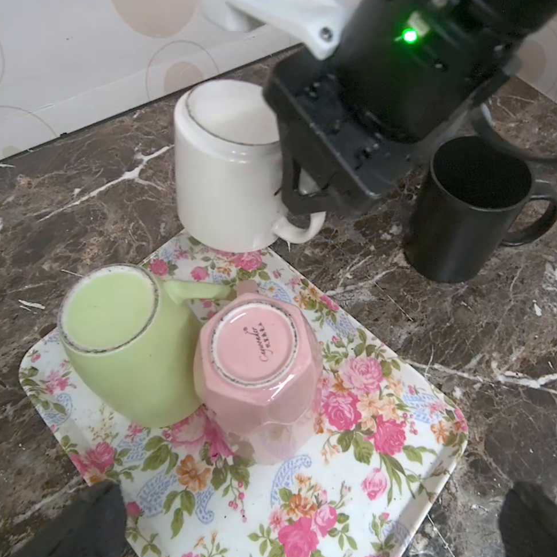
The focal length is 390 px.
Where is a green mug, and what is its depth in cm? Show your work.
Location: (130, 325)
Endpoints: (115, 410), (153, 275)
Span in pixels = √((153 − 115)² + (410 − 275)²) = 140 px
Actual span ≈ 8.4 cm
Distance from the camera = focal length × actual span / span in pixels = 390 × 8.4 / 140 = 23.4 cm
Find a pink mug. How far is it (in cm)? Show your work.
Location: (257, 357)
Endpoints: (207, 407), (315, 337)
Span in pixels = √((315 − 207)² + (407 − 337)²) = 129 px
Actual span ≈ 6.7 cm
Distance from the camera = focal length × actual span / span in pixels = 390 × 6.7 / 129 = 20.3 cm
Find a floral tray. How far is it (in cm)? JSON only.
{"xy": [265, 546], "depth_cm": 25.8}
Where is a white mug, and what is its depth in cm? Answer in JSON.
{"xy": [227, 127], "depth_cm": 24.1}
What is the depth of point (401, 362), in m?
0.31
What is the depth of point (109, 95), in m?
0.49
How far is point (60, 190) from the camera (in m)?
0.41
